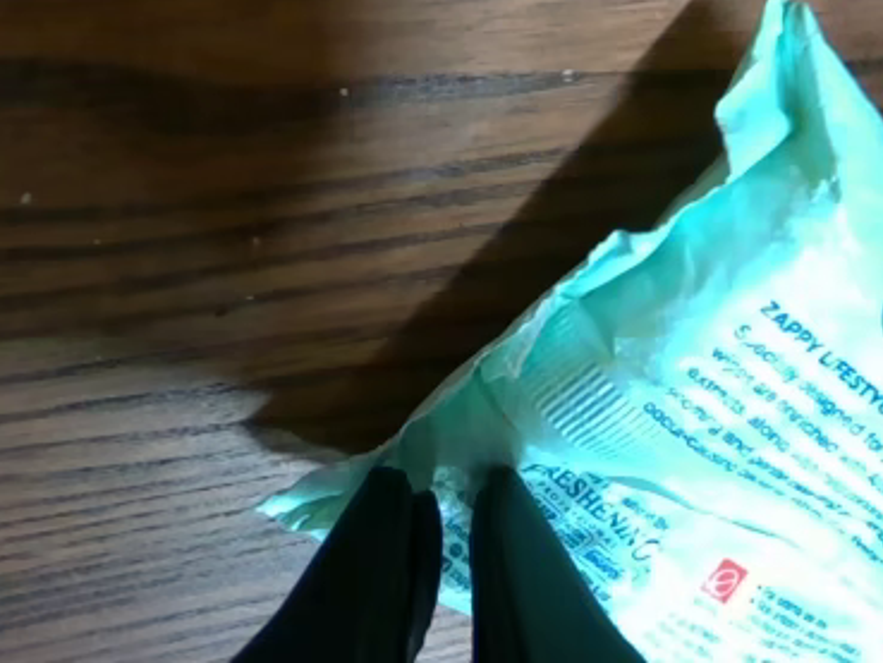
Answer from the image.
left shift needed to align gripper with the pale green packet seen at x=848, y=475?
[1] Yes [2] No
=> [2] No
